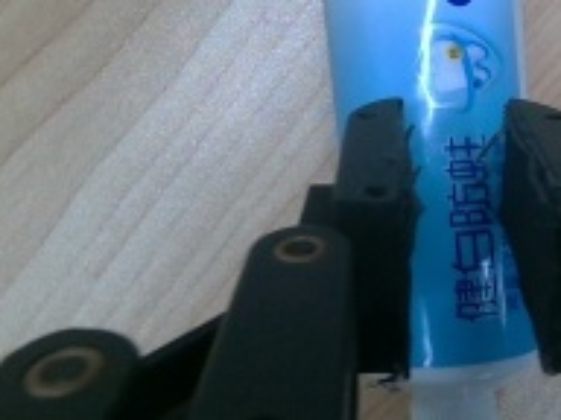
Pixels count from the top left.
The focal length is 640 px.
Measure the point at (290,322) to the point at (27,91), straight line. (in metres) 0.114 m
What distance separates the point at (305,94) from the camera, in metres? 0.148 m
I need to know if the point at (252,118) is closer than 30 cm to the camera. yes
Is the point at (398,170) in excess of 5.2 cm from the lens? yes
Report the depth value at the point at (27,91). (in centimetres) 15.8 cm
